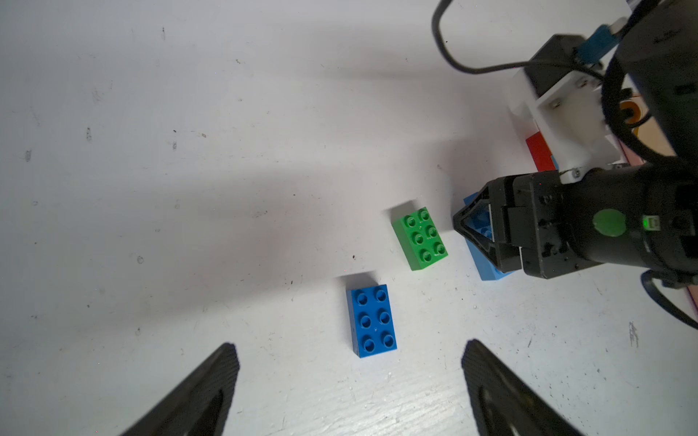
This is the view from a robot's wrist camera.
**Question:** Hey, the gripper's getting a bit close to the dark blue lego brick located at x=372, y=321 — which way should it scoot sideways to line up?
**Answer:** right

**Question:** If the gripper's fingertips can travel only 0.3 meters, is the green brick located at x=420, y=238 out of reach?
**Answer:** No

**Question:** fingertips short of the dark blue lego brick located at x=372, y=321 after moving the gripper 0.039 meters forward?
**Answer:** Yes

